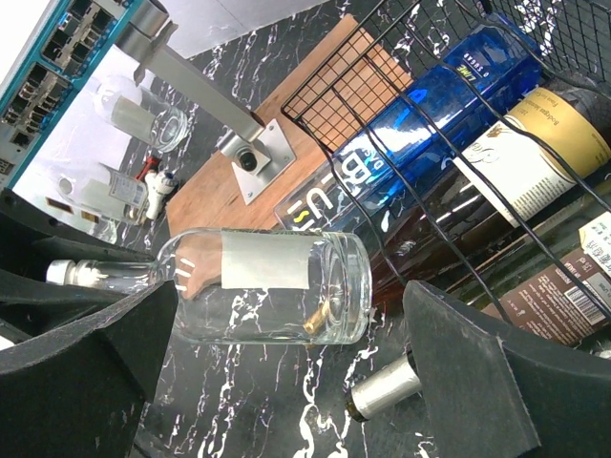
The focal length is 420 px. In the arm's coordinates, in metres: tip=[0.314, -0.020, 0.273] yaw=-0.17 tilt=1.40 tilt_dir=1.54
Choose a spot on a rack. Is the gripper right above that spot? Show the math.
Rack: pixel (587, 37)
Going straight down, the gripper lands at: (495, 371)
Error right in the picture ≈ 0.145 m
Error up in the picture ≈ 0.267 m
Picture right, in the arm's axes = (cos(yaw), sin(yaw)) = (cos(-0.17), sin(-0.17)) = (0.986, -0.169)
Picture up, in the arm's axes = (-sin(yaw), cos(yaw)) = (0.169, 0.986)
Move = error right * picture right + error up * picture up = 0.145 * (0.986, -0.169) + 0.267 * (0.169, 0.986) = (0.188, 0.239) m
Target = tip + move = (0.314, -0.020) + (0.188, 0.239) = (0.502, 0.219) m
Length of the move = sqrt(0.188^2 + 0.239^2) = 0.304 m
Lined up (within 0.02 m)? 0.304 >= 0.02, so no
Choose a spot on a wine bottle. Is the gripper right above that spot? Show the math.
Wine bottle: pixel (573, 118)
Going straight down, the gripper lands at: (495, 371)
Error right in the picture ≈ 0.107 m
Error up in the picture ≈ 0.143 m
Picture right, in the arm's axes = (cos(yaw), sin(yaw)) = (cos(-0.17), sin(-0.17)) = (0.986, -0.169)
Picture up, in the arm's axes = (-sin(yaw), cos(yaw)) = (0.169, 0.986)
Move = error right * picture right + error up * picture up = 0.107 * (0.986, -0.169) + 0.143 * (0.169, 0.986) = (0.130, 0.123) m
Target = tip + move = (0.314, -0.020) + (0.130, 0.123) = (0.444, 0.103) m
Length of the move = sqrt(0.130^2 + 0.123^2) = 0.179 m
Lined up (within 0.02 m)? 0.179 >= 0.02, so no
